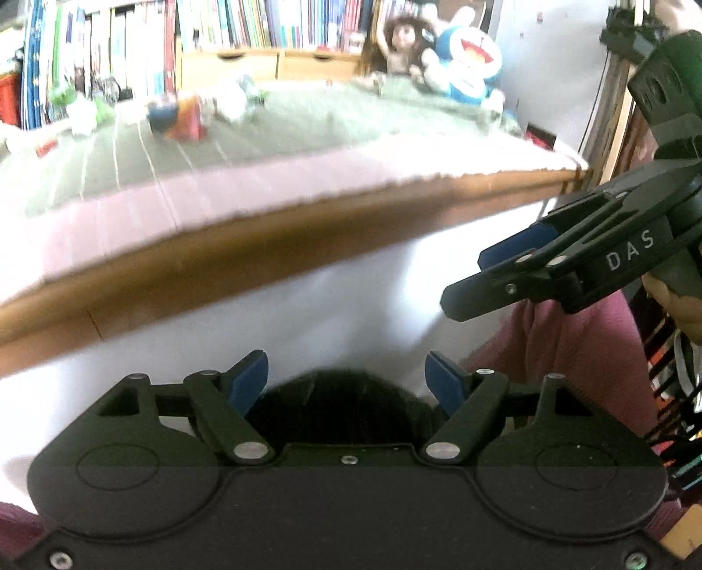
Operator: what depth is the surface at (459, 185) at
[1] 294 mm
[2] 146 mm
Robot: 1
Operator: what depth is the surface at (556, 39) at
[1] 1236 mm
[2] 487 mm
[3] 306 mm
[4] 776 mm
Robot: 2
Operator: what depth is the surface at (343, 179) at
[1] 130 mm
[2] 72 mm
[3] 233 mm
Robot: 3
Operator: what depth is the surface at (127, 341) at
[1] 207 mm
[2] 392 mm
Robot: 1
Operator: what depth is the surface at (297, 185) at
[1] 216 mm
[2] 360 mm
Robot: 1
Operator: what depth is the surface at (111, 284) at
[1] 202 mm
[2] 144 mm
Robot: 2
